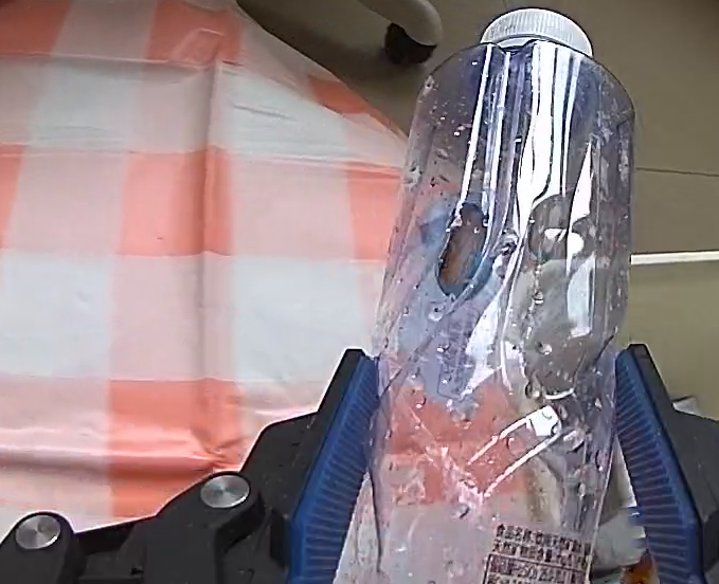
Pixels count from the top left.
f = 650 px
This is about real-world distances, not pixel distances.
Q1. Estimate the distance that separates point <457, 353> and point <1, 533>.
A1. around 207 millimeters

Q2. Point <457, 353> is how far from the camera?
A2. around 109 millimeters

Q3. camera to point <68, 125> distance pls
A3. around 299 millimeters

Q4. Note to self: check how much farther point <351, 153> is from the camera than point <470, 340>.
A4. around 222 millimeters

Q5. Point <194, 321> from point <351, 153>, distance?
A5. around 122 millimeters

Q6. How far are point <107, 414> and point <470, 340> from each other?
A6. around 186 millimeters

